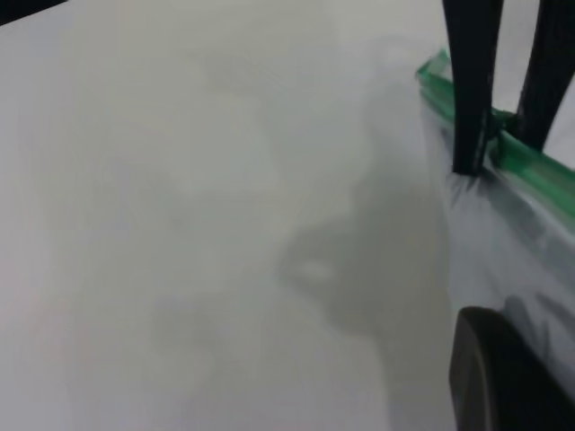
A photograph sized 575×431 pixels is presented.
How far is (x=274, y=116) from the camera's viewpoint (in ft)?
1.49

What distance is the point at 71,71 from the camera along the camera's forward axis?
0.52 metres

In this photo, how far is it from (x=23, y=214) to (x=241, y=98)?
19.6 centimetres

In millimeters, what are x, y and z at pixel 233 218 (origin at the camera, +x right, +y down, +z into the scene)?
(-45, -3, 404)

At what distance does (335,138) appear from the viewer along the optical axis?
432 mm

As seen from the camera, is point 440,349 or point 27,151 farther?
point 27,151

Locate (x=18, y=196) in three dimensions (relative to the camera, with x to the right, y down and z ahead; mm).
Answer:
(-217, -20, 438)

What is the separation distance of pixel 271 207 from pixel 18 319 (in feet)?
0.62

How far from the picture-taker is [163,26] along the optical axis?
0.54 meters

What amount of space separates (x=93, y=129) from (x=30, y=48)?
0.483 ft

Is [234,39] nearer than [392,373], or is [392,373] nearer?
[392,373]

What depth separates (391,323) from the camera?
0.34 meters

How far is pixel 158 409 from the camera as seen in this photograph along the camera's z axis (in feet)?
1.07

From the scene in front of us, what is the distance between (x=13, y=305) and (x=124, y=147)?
151 millimetres

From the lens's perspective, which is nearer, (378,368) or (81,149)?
(378,368)

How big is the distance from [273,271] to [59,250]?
0.16 meters

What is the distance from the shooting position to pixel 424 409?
0.31 meters

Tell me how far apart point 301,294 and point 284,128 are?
14.9 centimetres

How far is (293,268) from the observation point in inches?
14.70

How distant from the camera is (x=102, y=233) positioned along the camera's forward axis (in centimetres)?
41.2

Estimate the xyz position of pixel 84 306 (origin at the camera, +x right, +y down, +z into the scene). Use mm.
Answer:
(-143, 58, 379)
